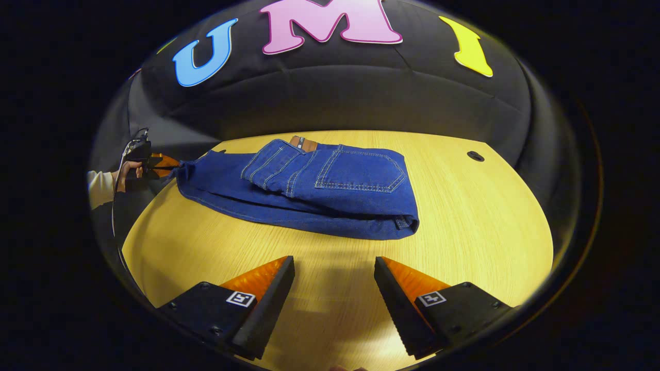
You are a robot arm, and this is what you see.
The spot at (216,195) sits 303 mm from the camera.
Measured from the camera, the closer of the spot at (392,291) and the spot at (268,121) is the spot at (392,291).
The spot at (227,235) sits 225 mm from the camera.
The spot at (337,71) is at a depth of 331 mm.
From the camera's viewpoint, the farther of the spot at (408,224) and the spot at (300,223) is the spot at (300,223).
